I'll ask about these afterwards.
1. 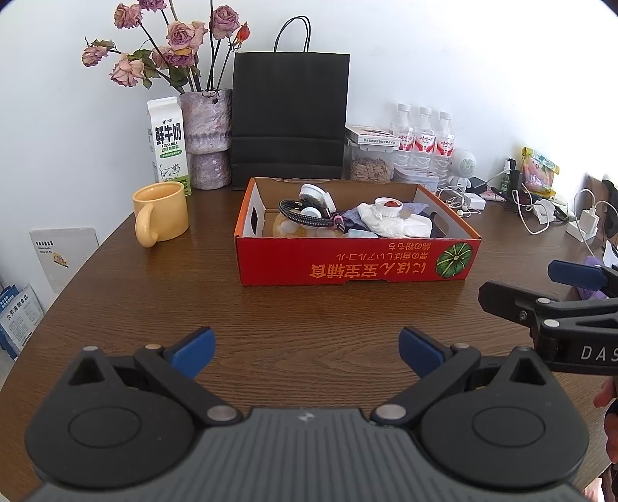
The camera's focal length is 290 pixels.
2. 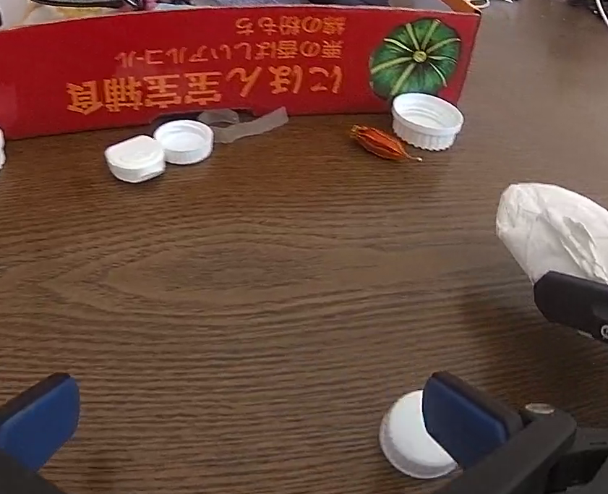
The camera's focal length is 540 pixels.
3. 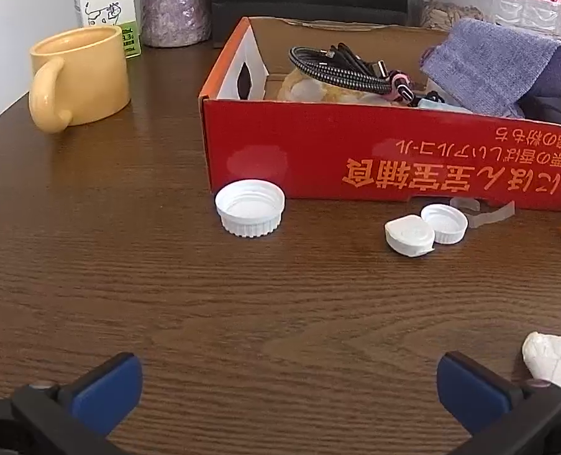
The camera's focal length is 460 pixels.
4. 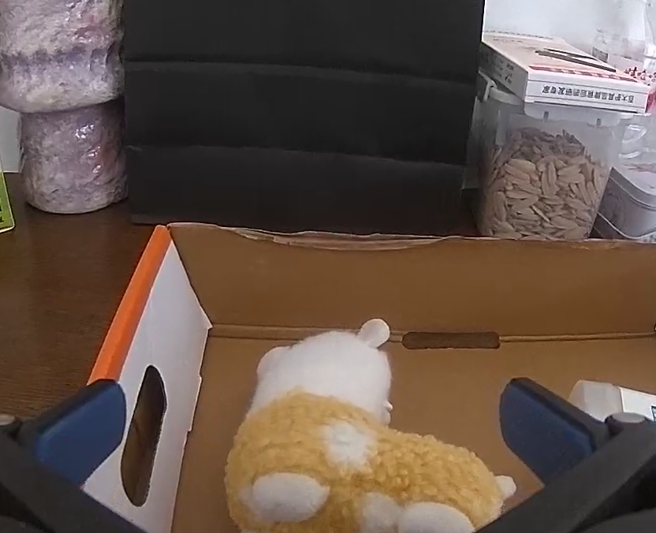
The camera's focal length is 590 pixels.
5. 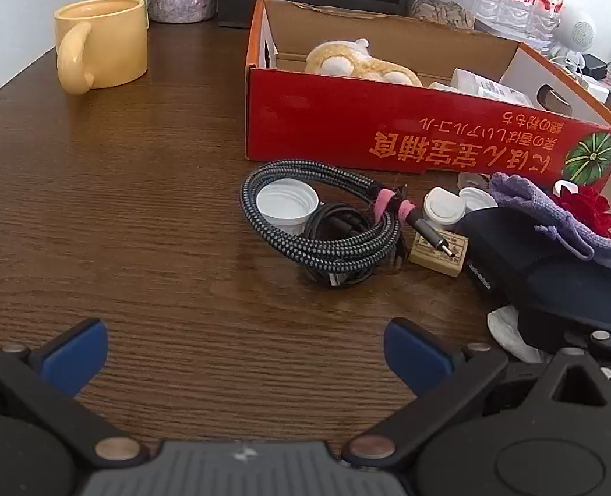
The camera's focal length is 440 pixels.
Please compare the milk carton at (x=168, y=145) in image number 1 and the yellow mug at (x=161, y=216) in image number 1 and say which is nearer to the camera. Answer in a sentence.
The yellow mug is closer to the camera.
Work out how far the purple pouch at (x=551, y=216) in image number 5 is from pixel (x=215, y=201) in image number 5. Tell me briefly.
Around 7.9 in.
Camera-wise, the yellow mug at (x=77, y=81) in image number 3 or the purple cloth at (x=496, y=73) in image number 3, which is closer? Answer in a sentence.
The nearer one is the purple cloth.
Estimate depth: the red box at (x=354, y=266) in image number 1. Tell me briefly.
Around 13.8 in.
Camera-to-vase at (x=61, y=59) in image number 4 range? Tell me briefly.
14.8 in or so.
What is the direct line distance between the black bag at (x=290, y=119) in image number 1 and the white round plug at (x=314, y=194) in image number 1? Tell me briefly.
Roughly 11.0 in in a straight line.
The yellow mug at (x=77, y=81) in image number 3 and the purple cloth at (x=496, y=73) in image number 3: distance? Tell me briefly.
Best guess: 13.8 in.
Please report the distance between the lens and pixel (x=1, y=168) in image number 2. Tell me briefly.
About 10.1 in from the camera.
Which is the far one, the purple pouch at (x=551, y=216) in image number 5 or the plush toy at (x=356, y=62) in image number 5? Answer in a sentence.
The plush toy is more distant.
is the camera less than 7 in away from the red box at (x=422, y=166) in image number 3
No
